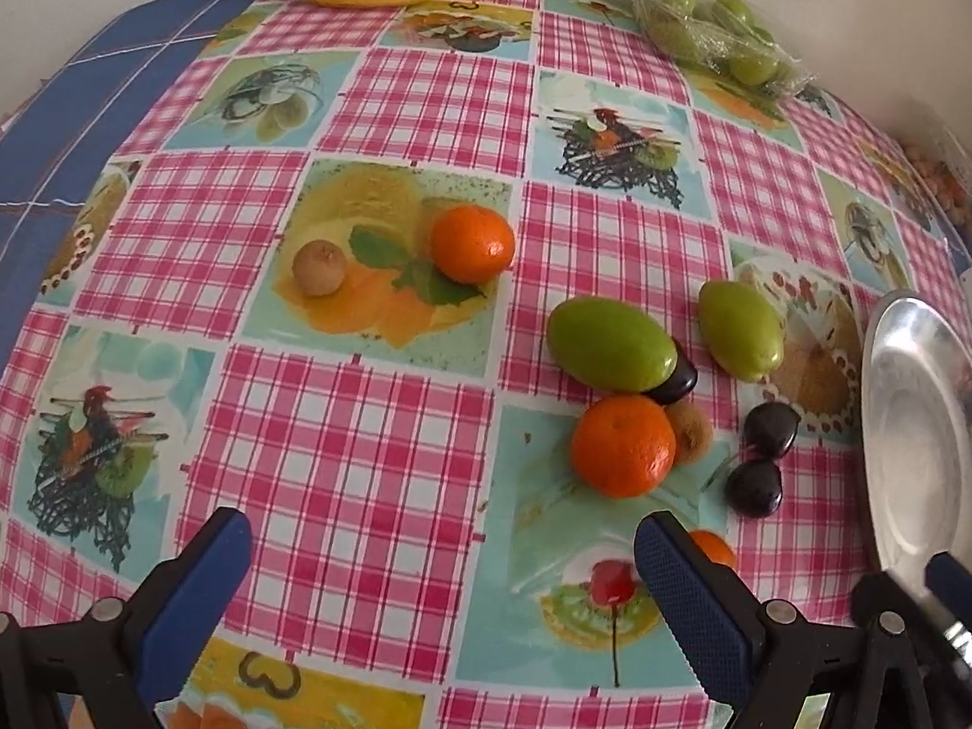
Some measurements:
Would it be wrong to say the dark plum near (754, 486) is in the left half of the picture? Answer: Yes
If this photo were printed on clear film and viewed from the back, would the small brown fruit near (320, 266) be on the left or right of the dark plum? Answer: Right
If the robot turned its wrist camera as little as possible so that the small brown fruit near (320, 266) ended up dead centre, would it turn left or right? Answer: Left
